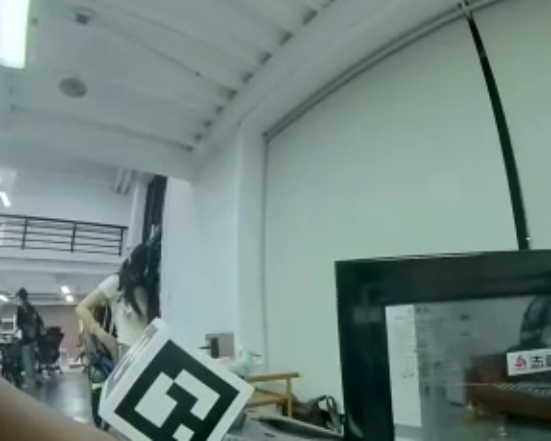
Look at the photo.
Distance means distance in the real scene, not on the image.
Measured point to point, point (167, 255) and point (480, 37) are 3700 millimetres apart.
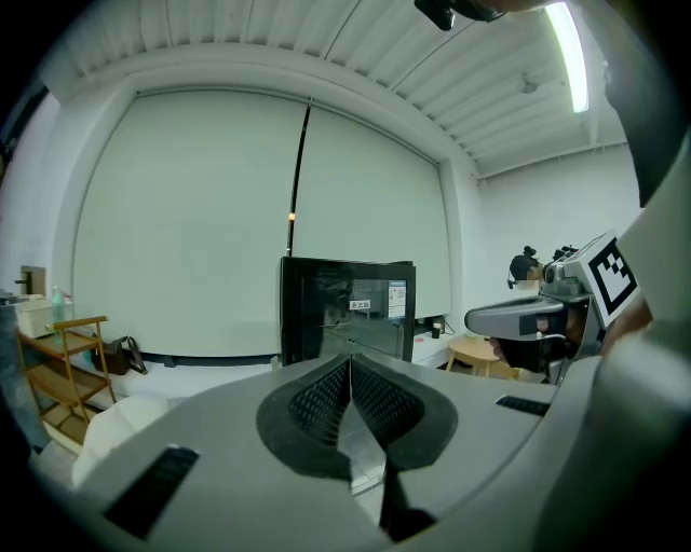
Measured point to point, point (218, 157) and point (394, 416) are 1369 millimetres apart.
